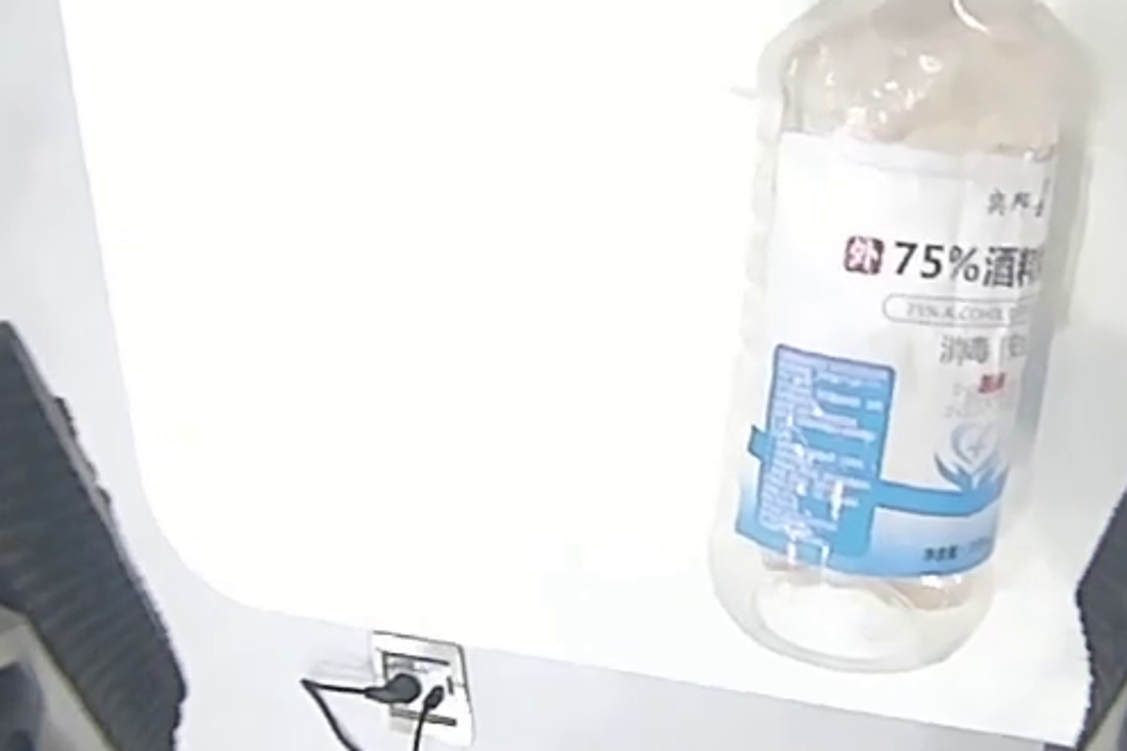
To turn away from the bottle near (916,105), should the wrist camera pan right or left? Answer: Left.
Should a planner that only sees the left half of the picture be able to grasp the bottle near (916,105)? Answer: No.
